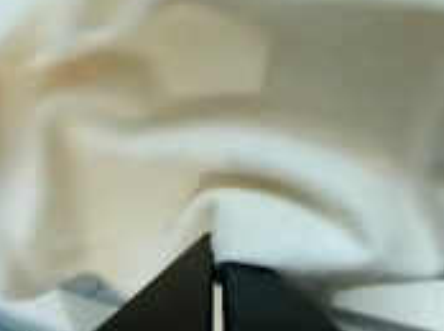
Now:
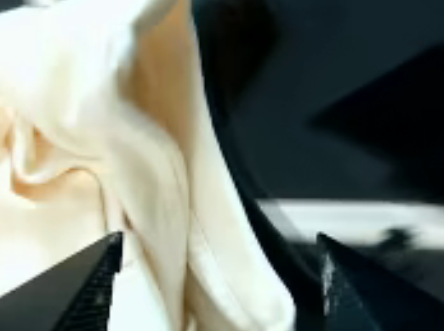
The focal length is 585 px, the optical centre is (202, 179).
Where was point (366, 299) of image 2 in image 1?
on the gripper
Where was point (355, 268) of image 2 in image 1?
on the gripper
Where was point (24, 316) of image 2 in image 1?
on the gripper
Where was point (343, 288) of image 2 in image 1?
on the gripper
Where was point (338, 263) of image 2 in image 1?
on the gripper
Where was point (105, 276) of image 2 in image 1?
on the gripper
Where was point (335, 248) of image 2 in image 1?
on the gripper
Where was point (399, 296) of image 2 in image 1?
on the gripper
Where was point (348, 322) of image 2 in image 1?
on the gripper
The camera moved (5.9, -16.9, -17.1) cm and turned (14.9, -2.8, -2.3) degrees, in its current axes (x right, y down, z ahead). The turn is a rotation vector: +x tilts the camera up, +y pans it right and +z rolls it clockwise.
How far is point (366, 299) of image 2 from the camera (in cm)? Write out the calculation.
In image 1: it moves with the camera, so can't triangulate
Depth ≈ 12.7 cm
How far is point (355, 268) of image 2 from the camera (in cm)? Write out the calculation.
In image 1: it moves with the camera, so can't triangulate
Depth ≈ 13.9 cm
